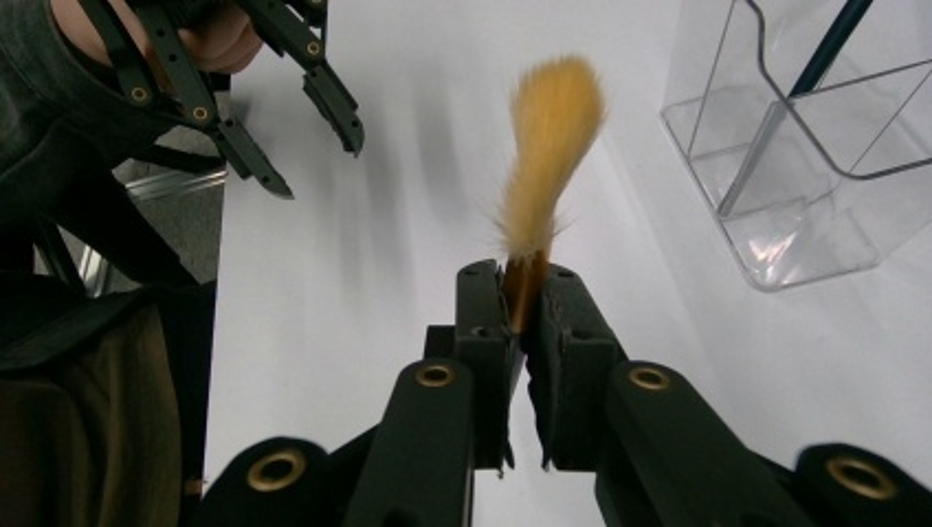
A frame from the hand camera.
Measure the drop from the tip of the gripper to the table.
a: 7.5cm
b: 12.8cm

b

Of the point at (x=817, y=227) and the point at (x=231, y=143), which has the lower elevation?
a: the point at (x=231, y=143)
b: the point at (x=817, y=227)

b

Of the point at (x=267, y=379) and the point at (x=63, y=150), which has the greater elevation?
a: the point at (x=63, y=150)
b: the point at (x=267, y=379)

a

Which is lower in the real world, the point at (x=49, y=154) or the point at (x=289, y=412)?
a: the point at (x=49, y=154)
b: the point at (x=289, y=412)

b

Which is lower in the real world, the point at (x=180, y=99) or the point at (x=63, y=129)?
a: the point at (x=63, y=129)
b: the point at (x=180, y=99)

a

